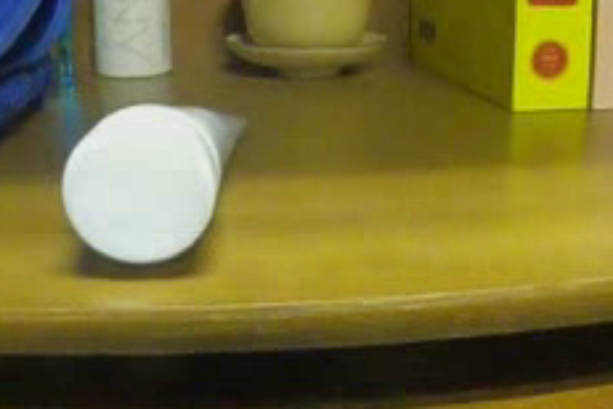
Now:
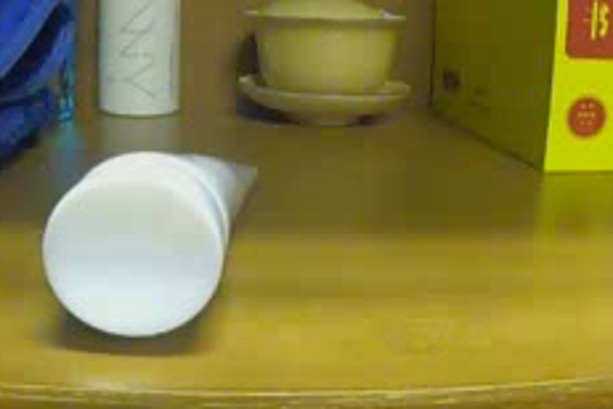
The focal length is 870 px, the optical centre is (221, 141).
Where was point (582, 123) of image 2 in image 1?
[546, 65]
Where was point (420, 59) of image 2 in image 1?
[396, 12]
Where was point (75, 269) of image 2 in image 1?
[89, 210]
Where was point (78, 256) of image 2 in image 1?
[91, 199]
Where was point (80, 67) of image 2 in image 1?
[78, 35]
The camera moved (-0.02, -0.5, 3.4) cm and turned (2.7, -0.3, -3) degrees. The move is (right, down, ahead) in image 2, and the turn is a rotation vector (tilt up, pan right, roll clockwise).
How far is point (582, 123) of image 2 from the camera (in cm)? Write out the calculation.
Match in image 1: (546, 65)
Lens distortion: too large to triangulate
Depth ≈ 36.8 cm
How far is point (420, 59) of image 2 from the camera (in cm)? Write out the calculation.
Match in image 1: (396, 12)
Lens distortion: too large to triangulate
Depth ≈ 55.0 cm
